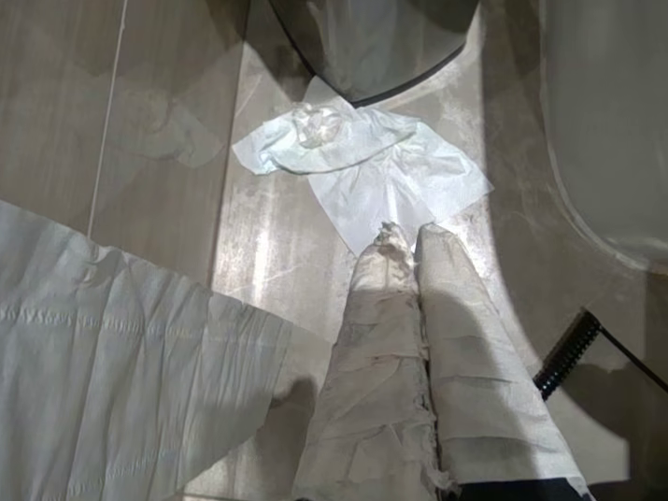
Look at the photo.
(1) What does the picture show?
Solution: Two pale, wrapped gripper fingers point towards crumpled white sheets on a shiny greyish floor, with a pleated pale material at the left and a coiled cord at the right.
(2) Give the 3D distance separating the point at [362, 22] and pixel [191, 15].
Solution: ~14.8 cm.
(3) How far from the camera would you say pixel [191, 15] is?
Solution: ~53.7 cm.
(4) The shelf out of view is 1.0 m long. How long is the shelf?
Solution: The shelf is 1.0 m long.
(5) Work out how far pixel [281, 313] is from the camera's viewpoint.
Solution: ~65.3 cm.
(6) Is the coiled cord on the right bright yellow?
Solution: No, it's black.
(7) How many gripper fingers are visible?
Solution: Two.
